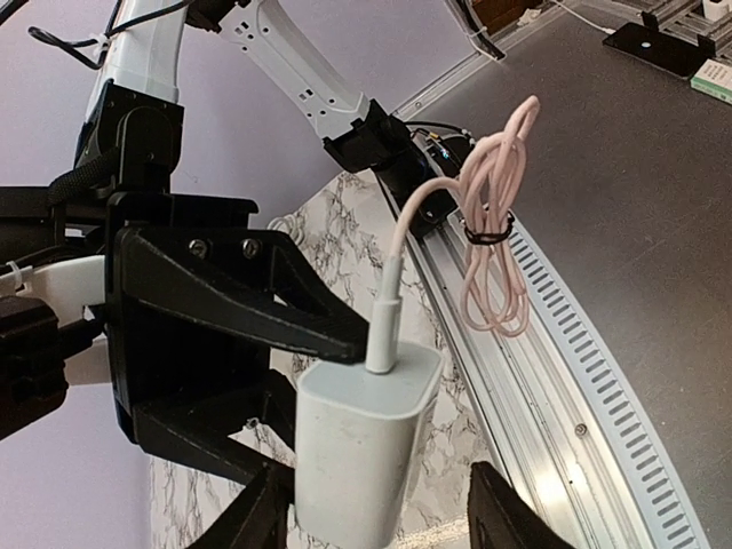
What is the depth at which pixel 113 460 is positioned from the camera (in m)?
0.632

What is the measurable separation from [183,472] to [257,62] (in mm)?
663

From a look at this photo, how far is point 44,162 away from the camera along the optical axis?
544 millimetres

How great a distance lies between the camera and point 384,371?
8.4cm

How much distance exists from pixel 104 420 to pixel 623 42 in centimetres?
118.4

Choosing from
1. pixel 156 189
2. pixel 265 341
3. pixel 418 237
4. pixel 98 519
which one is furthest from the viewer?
pixel 98 519

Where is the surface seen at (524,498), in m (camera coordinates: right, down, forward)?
(0.128, 0.183, 0.276)

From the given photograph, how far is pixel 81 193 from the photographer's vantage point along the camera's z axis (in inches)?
6.30

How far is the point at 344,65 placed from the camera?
1.946 feet

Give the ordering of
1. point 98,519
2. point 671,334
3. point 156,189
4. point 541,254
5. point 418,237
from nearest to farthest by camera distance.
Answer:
1. point 156,189
2. point 671,334
3. point 541,254
4. point 418,237
5. point 98,519

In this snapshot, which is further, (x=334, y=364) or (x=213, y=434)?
(x=213, y=434)

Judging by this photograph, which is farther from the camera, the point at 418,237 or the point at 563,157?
the point at 418,237

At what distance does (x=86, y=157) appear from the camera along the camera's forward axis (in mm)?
173

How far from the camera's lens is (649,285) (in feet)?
0.946

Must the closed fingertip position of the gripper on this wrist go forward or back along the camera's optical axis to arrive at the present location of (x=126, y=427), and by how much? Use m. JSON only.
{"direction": "forward", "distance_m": 0.034}

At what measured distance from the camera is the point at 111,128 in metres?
0.170

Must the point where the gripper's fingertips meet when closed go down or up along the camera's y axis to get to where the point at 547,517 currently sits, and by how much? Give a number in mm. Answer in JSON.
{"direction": "down", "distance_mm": 141}

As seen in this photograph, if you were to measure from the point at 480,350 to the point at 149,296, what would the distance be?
325 mm

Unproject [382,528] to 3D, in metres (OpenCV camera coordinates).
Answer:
(0.002, 0.058, 0.078)

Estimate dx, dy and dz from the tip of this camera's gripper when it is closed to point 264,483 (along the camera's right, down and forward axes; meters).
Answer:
(-0.027, -0.005, -0.012)

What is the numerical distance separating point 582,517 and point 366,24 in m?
0.710

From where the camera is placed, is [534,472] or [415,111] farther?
[415,111]

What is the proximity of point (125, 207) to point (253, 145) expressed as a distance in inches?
23.42

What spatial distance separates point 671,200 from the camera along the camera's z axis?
30.0 centimetres

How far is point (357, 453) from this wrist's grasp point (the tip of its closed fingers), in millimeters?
28

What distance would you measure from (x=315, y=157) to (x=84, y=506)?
826 millimetres

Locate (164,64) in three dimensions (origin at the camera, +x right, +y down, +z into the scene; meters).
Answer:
(-0.139, -0.145, 0.204)
